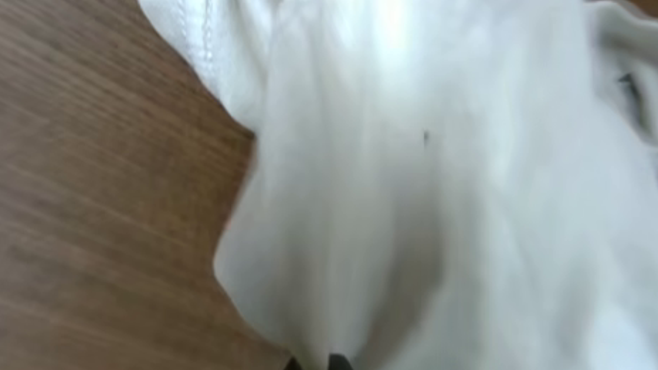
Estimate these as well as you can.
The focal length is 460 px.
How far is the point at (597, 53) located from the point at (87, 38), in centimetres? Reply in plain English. Around 15.9cm, point to point.
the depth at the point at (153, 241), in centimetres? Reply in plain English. The camera is 13.4cm from the point at (153, 241).
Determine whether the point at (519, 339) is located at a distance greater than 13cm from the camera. Yes
